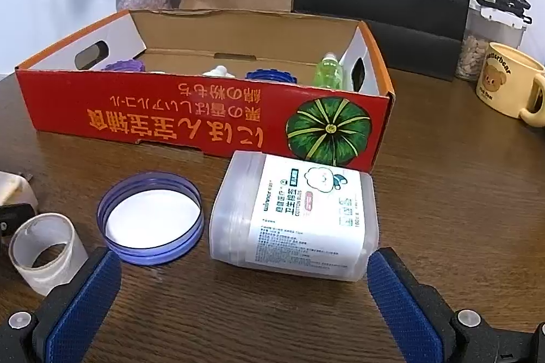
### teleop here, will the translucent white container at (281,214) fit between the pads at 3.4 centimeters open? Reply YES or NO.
NO

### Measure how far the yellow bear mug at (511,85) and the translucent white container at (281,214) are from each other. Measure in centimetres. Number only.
38.2

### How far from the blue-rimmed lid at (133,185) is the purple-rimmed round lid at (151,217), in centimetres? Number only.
2.9

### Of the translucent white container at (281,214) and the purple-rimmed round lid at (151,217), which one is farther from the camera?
purple-rimmed round lid

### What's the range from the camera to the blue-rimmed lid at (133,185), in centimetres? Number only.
22.1

